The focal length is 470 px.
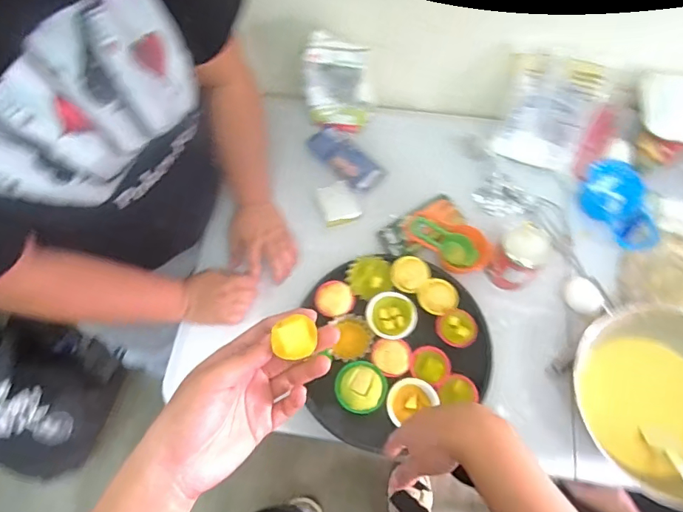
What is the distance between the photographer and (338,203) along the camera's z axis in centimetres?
76.9

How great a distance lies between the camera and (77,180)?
1.538 ft

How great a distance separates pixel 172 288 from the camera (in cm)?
72.7

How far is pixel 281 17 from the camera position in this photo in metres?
0.744

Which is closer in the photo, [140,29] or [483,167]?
[140,29]

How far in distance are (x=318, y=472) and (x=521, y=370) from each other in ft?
2.354

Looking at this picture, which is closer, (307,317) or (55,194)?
(307,317)

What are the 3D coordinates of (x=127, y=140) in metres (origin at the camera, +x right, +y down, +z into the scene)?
(-0.223, -0.120, 0.488)

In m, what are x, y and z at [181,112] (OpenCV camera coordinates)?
(-0.178, -0.160, 0.520)

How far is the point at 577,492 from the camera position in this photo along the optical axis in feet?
2.588

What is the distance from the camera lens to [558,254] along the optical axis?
0.726 metres

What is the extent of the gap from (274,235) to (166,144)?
23.5 centimetres

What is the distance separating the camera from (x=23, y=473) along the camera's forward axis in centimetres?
116.3

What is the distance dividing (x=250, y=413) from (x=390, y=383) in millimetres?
330

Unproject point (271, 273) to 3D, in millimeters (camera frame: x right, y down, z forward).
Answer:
(-109, 27, 728)

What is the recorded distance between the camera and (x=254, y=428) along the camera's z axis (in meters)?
0.355

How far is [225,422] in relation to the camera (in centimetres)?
33.8

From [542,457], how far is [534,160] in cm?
45.2

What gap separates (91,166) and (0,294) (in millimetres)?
159

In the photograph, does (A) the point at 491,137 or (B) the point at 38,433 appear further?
(B) the point at 38,433

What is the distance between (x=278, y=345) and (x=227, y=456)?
88mm

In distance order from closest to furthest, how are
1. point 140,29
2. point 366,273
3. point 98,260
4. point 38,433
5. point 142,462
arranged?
point 142,462 < point 140,29 < point 98,260 < point 366,273 < point 38,433

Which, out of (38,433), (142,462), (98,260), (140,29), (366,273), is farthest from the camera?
(38,433)
